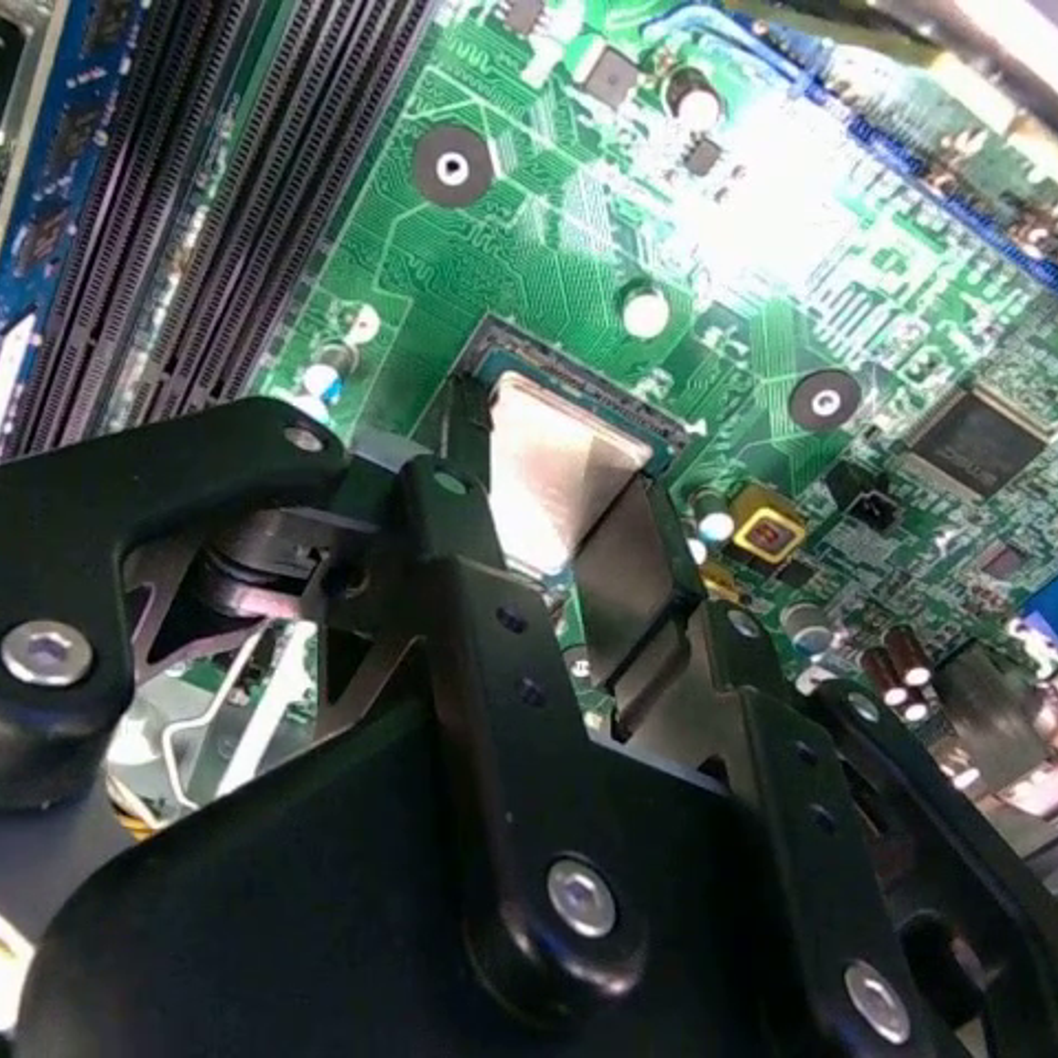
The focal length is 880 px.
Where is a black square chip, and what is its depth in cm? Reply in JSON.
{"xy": [975, 441], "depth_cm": 15.6}
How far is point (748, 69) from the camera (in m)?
0.122
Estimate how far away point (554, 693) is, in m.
0.085
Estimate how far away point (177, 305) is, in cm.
13.9
